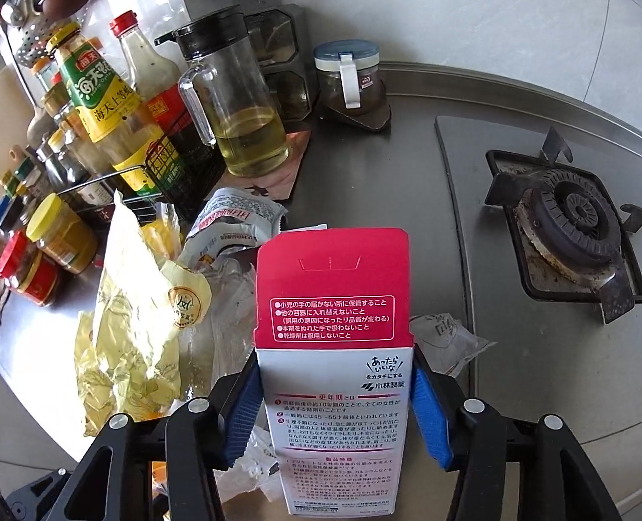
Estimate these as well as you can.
Depth reading at the bench at pixel (381,183), in centimeters?
29.0 centimeters

Of the spot at (251,233) and the upright box at pixel (334,369), which is a longer way from the camera?
the spot at (251,233)

how far between the bench at pixel (381,183) and the upright box at pixel (334,369)
Measure in centimeters.
23.5 centimeters

How far away does the spot at (245,422) sit from the point where this was shot, in centimeters?
8.2 centimeters

how far away is the spot at (530,202) from the camera in this shot
Measure in centimeters.
23.5 centimeters

Farther one, the spot at (350,270) or the spot at (152,157)?
the spot at (152,157)

What's the depth to the spot at (402,77), in centimeters?
36.9 centimeters

What's the depth of the spot at (361,110) in this frame, in centimeters?
34.2 centimeters

